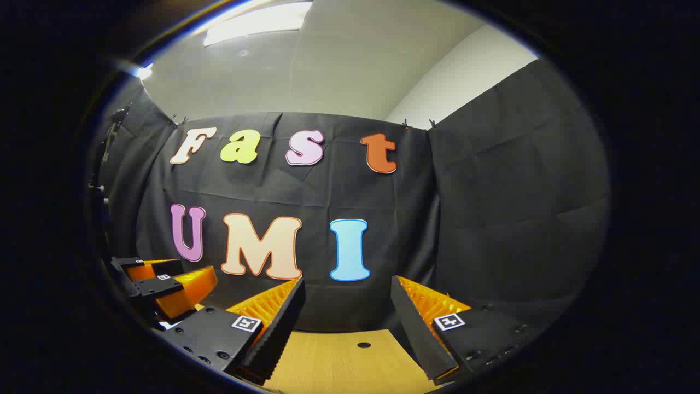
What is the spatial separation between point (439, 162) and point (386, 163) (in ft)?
1.066

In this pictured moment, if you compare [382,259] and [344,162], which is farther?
[344,162]

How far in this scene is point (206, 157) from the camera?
2.198 ft

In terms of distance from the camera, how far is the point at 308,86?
1560 millimetres

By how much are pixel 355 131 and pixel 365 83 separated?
1.248 metres

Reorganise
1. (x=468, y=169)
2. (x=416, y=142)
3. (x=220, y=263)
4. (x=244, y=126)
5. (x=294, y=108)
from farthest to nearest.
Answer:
1. (x=294, y=108)
2. (x=416, y=142)
3. (x=244, y=126)
4. (x=468, y=169)
5. (x=220, y=263)

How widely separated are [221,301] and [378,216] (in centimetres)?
89.9

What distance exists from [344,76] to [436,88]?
97.3 centimetres

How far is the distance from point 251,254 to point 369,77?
2.061 metres

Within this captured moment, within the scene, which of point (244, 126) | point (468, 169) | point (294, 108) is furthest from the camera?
point (294, 108)

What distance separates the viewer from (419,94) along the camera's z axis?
1372mm

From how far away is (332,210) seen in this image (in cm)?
75.2

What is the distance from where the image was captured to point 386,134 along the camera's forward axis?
0.941 metres

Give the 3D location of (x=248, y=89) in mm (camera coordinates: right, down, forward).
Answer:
(-1231, -1525, 1403)

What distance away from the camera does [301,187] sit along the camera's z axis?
761mm

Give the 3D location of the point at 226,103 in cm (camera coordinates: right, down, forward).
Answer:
(-167.3, -149.7, 154.5)

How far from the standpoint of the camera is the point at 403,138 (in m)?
0.953

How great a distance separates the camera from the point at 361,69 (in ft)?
4.300

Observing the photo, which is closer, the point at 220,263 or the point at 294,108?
the point at 220,263

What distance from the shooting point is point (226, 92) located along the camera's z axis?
4.369 feet

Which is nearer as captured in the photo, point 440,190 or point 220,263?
point 220,263

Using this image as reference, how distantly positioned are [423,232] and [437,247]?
13.0cm

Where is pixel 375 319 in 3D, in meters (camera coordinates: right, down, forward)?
(0.123, 0.638, 0.646)
